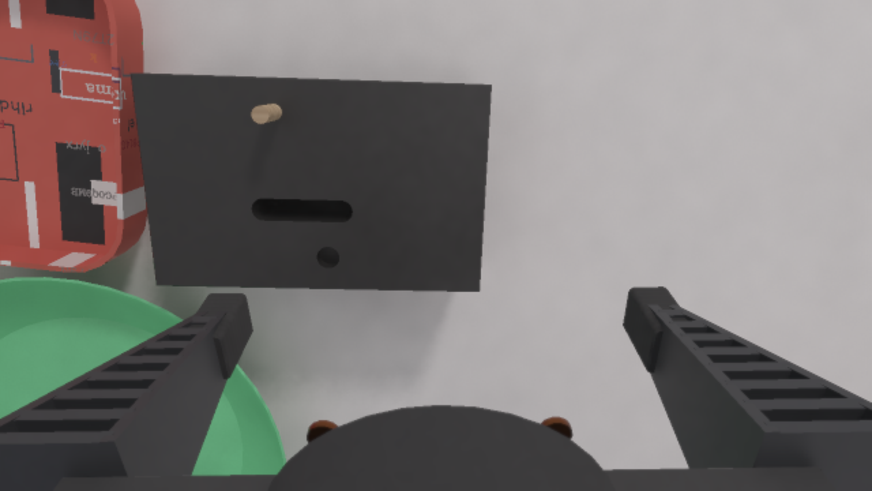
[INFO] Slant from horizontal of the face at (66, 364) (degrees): 0 degrees
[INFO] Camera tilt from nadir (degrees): 17 degrees
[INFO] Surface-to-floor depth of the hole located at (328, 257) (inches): 0.2 in
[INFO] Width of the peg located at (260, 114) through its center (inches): 0.2 in
